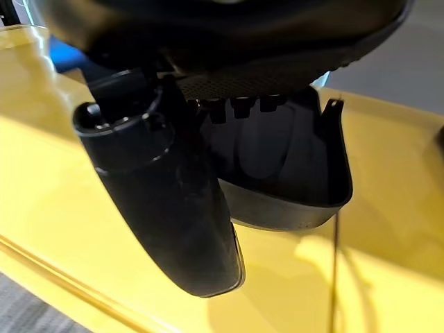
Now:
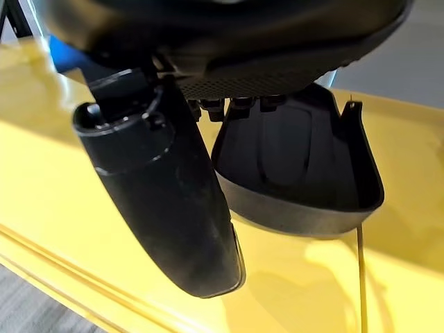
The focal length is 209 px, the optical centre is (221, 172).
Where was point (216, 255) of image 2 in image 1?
on the gripper
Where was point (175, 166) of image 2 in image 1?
on the gripper
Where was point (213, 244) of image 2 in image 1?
on the gripper
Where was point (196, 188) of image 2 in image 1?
on the gripper
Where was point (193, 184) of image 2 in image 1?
on the gripper
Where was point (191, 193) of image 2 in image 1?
on the gripper
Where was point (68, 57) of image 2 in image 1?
on the gripper
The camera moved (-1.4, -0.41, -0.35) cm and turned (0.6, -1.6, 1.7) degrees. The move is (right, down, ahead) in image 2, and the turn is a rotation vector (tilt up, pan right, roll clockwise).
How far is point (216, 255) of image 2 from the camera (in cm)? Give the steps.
In image 1: it moves with the camera, so can't triangulate
Depth ≈ 8.5 cm
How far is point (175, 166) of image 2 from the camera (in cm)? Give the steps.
In image 1: it moves with the camera, so can't triangulate
Depth ≈ 6.4 cm
